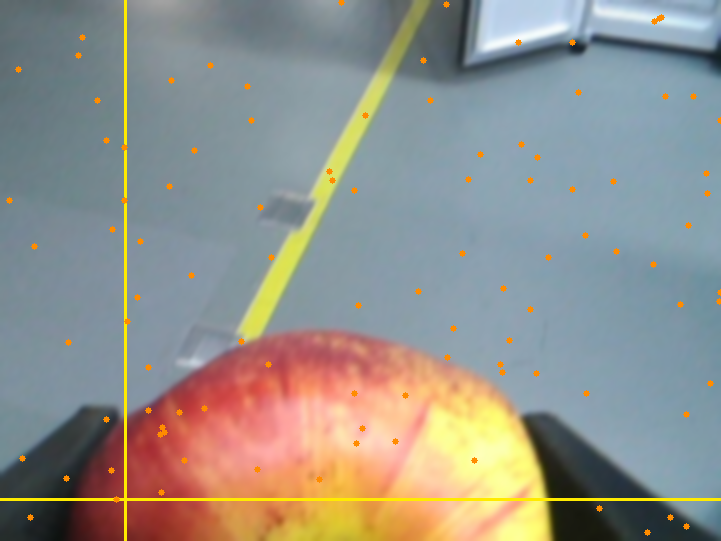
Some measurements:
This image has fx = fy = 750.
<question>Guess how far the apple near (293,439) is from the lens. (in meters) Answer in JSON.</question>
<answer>{"estimate_m": 0.09}</answer>
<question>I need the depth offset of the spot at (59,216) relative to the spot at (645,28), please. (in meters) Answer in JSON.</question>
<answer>{"estimate_m": -0.37}</answer>
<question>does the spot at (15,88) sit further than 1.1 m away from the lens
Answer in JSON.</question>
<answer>{"estimate": true}</answer>
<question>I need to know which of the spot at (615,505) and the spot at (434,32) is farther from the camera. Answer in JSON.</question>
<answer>{"estimate": "spot at (434,32)"}</answer>
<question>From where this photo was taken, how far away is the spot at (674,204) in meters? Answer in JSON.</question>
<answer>{"estimate_m": 1.83}</answer>
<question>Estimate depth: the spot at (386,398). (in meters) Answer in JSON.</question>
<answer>{"estimate_m": 0.10}</answer>
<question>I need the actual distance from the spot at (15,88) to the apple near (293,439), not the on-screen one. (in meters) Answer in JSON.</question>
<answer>{"estimate_m": 2.44}</answer>
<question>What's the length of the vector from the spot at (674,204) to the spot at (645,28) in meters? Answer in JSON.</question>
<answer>{"estimate_m": 0.67}</answer>
